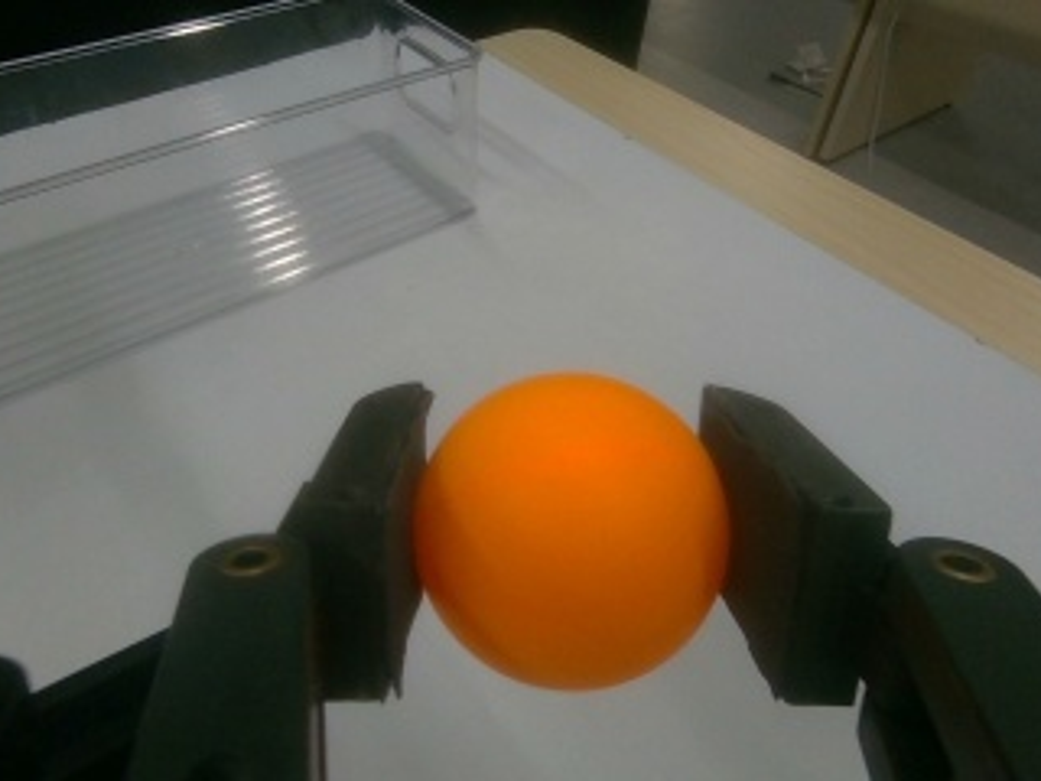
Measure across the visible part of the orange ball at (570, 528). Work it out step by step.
Actual span ≈ 3.5 cm
Opposite edges: (570, 375), (570, 688)
Apparent span = 688 − 375 = 313 px
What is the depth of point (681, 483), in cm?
7.6
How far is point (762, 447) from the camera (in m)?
0.08
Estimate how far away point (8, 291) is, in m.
0.29
